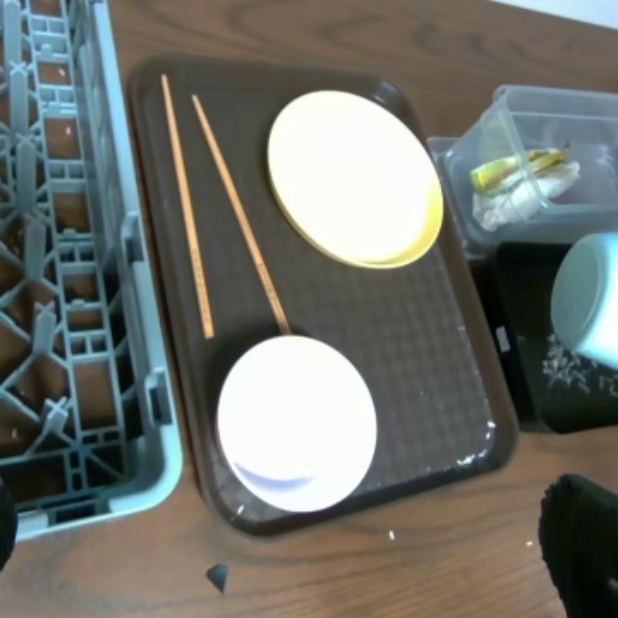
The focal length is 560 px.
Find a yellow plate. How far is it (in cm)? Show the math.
Pixel: (352, 165)
Edges: (283, 109), (425, 251)
Size in pixels = sqrt((425 - 283)^2 + (251 - 109)^2) = 201 px
Actual size: about 18.7 cm
Distance = focal length * actual size / size in pixels = 560 * 18.7 / 201 = 52.1 cm
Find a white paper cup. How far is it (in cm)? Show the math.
Pixel: (611, 309)
Edges: (614, 234), (614, 368)
Size in pixels = 368 - 234 = 134 px
Actual size: about 10.6 cm
Distance = focal length * actual size / size in pixels = 560 * 10.6 / 134 = 44.3 cm
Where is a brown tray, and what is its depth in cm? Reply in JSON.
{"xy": [397, 318], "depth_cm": 50.6}
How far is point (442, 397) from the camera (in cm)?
49.7
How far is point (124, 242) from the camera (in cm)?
34.1
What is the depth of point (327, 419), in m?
0.427
